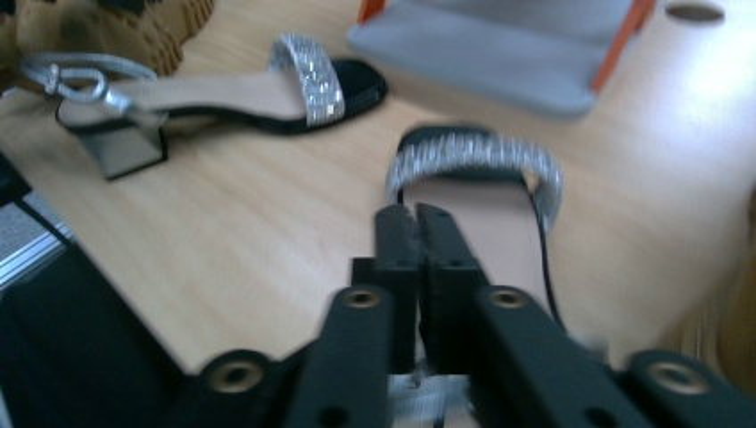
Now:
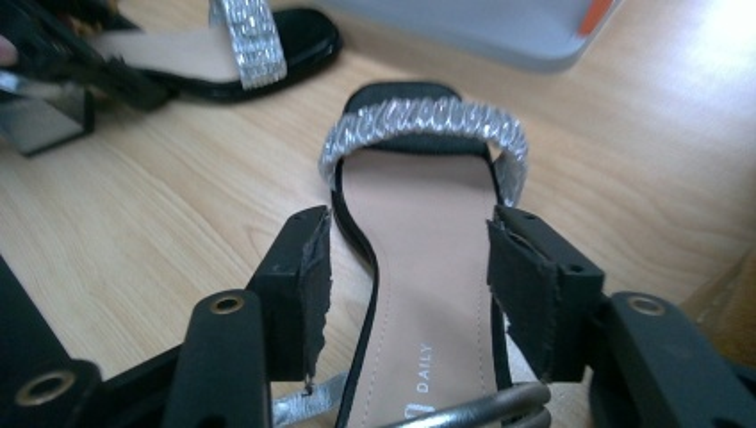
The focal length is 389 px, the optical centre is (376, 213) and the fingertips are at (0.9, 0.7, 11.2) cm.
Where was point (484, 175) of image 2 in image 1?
[524, 200]
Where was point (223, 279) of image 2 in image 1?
[301, 282]
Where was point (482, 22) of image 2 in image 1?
[507, 77]
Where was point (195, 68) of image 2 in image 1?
[263, 107]
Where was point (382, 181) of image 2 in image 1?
[439, 203]
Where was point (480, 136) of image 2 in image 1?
[527, 166]
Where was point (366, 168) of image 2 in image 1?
[424, 192]
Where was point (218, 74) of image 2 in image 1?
[284, 112]
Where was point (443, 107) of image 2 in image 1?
[493, 144]
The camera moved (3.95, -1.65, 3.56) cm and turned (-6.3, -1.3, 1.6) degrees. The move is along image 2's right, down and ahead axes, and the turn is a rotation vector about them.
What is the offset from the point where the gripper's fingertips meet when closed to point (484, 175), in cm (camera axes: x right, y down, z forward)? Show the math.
In image 1: (524, 200)
Lens distortion: small
Corrected for the turn = (524, 200) rotated by (6.3, 1.3, -1.6) degrees = (535, 152)
Shift in x = 535 - 484 = 51 px
Pixels from centre = 535 - 376 = 159 px
Depth = (focal length * move right - pixels from centre * move ahead) / shift = (389 * 3.95 - 159 * 3.56) / 51 = (1536.55 - 566.04) / 51 = 970.51 / 51 = 19.0 cm
Right of the camera = (x - centre x) * depth / focal length = (484 - 376) * 19.0 / 389 = 5.3 cm
Down from the camera = (y - centre y) * depth / focal length = (175 - 213) * 19.0 / 389 = -1.9 cm
Offset = (right, down, depth) - fingertips = (5.3, -1.9, 19.0) - (0.9, 0.7, 11.2) = (4.4, -2.6, 7.8) cm
Between the fingers? no
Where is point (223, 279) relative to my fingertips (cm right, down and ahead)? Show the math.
In image 1: (301, 282)
Lens distortion: small
Corrected for the turn = (301, 282) rotated by (6.3, 1.3, -1.6) degrees = (312, 240)
Shift in x = 312 - 223 = 89 px
Pixels from centre = 312 - 376 = -64 px
Depth = (focal length * move right - pixels from centre * move ahead) / shift = (389 * 3.95 - (-64) * 3.56) / 89 = (1536.55 - (-227.84)) / 89 = 1764.39 / 89 = 19.8 cm
Right of the camera = (x - centre x) * depth / focal length = (223 - 376) * 19.8 / 389 = -7.8 cm
Down from the camera = (y - centre y) * depth / focal length = (279 - 213) * 19.8 / 389 = 3.4 cm
Offset = (right, down, depth) - fingertips = (-7.8, 3.4, 19.8) - (0.9, 0.7, 11.2) = (-8.7, 2.7, 8.6) cm
Between the fingers? no
